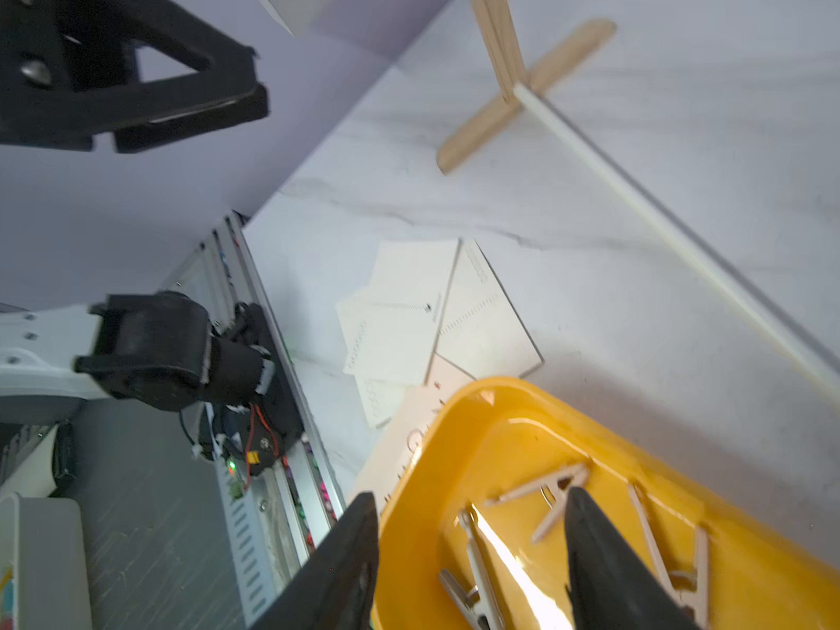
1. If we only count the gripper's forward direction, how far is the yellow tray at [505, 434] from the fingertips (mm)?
Looks like 141 millimeters.
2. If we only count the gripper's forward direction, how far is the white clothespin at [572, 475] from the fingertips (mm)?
Looks like 105 millimeters.
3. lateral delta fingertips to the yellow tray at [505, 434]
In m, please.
It's 0.029 meters right.
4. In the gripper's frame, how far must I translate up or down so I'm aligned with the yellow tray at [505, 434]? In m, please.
Go 0.116 meters down.
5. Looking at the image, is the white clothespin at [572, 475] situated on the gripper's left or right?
Pretty sure it's right.
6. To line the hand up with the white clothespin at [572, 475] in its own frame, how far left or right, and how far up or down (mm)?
Move 71 millimeters right and 116 millimeters down.
